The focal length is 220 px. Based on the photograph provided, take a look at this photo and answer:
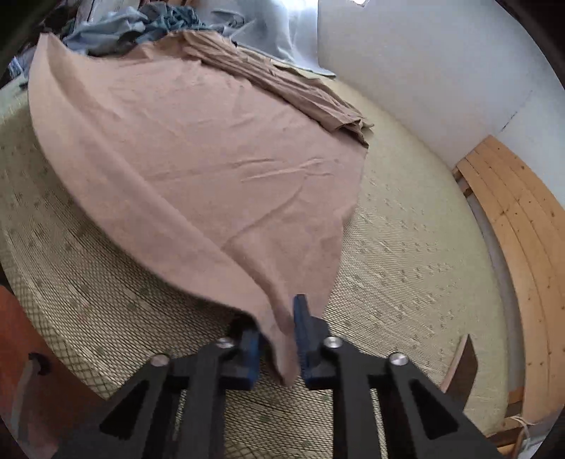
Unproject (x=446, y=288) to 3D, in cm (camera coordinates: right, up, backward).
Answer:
(23.5, -6.2, -23.3)

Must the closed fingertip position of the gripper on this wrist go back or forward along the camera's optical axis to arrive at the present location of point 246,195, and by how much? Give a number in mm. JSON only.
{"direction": "forward", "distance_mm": 34}

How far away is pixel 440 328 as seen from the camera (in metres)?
0.185

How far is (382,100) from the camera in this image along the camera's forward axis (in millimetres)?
1005

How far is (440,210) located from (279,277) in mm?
466

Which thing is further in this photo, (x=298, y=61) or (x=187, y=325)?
(x=298, y=61)

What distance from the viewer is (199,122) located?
7.45 inches

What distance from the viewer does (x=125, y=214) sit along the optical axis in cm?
9.7

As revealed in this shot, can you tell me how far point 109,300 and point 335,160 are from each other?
276 mm

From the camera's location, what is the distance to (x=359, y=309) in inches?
6.04

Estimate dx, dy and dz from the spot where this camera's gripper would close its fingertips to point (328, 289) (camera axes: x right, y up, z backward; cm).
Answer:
(3.4, 0.4, -2.1)

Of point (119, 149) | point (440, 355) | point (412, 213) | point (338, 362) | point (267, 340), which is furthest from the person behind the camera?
point (412, 213)

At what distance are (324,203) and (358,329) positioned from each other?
0.116 meters

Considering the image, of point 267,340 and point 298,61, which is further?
point 298,61

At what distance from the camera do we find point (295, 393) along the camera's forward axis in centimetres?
10.4

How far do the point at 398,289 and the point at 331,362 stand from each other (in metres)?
0.151

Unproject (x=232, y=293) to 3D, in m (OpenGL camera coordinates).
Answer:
(-0.022, -0.023, -0.100)

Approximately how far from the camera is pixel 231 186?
162 mm

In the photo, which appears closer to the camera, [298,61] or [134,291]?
[134,291]

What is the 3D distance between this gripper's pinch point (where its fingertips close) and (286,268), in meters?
0.026

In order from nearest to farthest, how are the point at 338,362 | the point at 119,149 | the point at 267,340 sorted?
the point at 338,362 → the point at 267,340 → the point at 119,149

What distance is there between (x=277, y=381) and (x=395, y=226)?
0.733 ft

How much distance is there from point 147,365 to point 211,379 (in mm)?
25

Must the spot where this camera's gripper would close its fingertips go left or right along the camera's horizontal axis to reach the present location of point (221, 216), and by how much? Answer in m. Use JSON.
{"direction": "left", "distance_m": 0.040}

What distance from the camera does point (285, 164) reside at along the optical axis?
0.207 meters

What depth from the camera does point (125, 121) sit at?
0.149m

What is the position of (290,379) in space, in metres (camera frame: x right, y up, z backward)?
(0.006, -0.074, -0.102)
